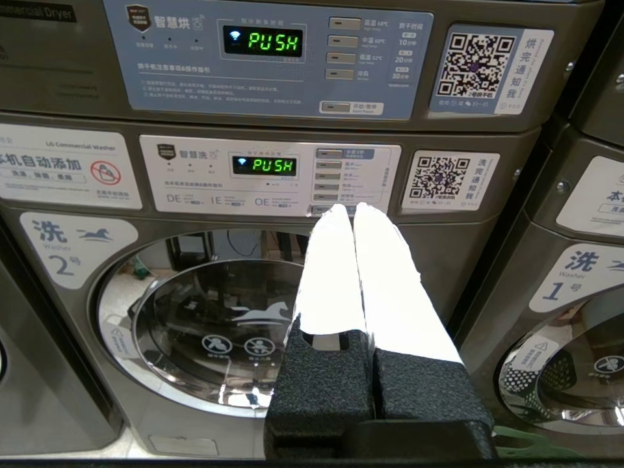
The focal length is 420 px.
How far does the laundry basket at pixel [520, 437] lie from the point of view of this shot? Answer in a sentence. The distance between the lens and the laundry basket at pixel [520, 437] is 89.9 cm.
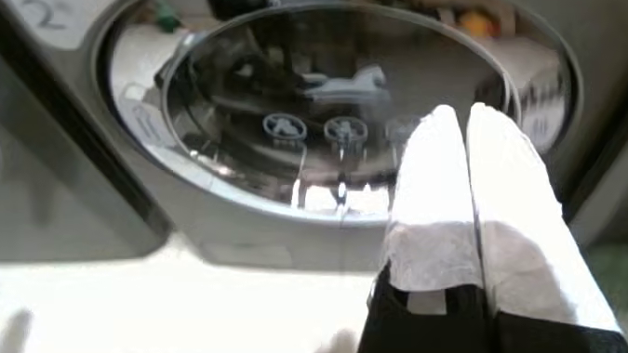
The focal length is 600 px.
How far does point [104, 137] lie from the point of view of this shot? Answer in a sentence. The distance between the lens and point [104, 137] is 85.2 cm.
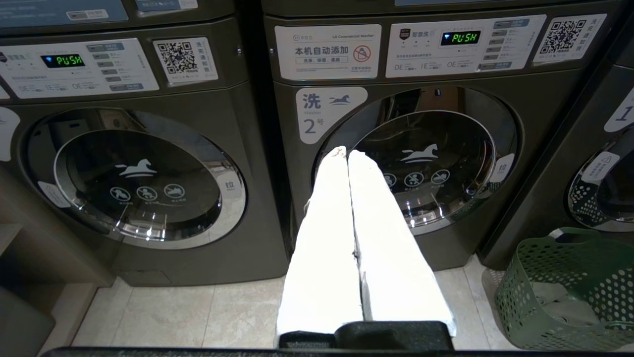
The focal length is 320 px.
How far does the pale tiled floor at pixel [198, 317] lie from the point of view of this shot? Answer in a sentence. The distance between the lens and the pale tiled floor at pixel [198, 317] is 124.6 cm.
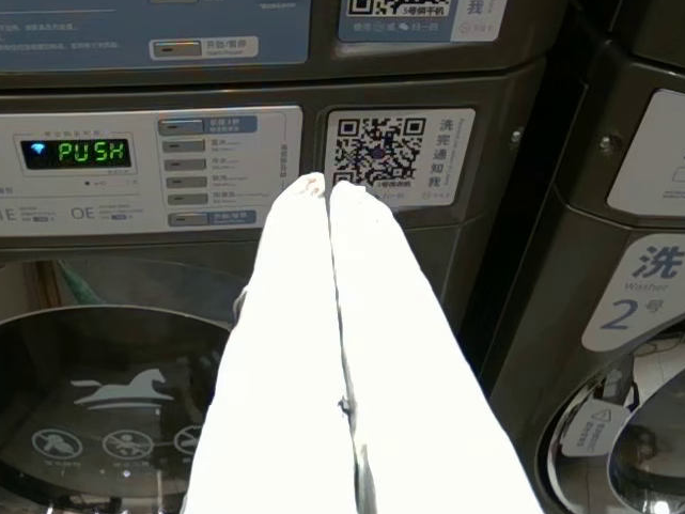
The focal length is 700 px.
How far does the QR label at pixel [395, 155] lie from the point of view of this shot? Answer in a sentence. The distance between the lens and the QR label at pixel [395, 155] is 51.1 cm.
